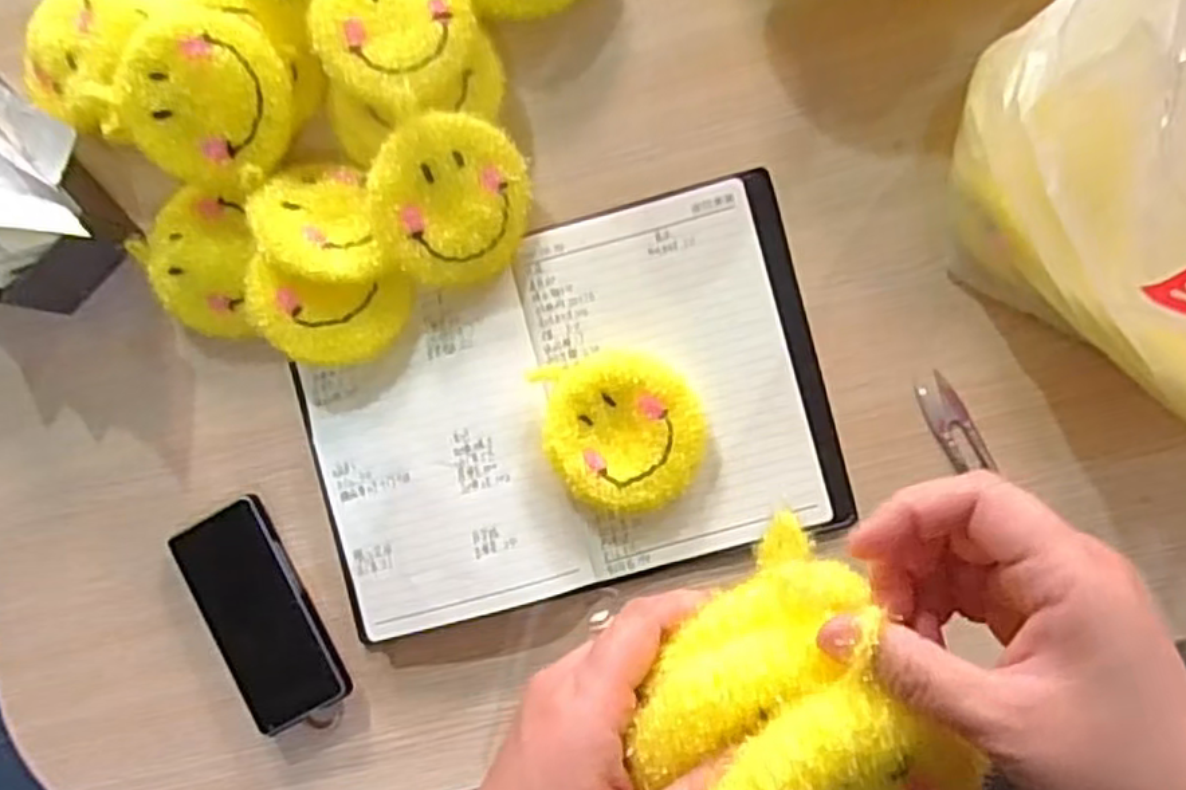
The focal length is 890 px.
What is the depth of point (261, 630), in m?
0.633
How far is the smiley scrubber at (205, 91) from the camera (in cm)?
58.7
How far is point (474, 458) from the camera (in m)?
0.614
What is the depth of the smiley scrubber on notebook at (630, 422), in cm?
61.2
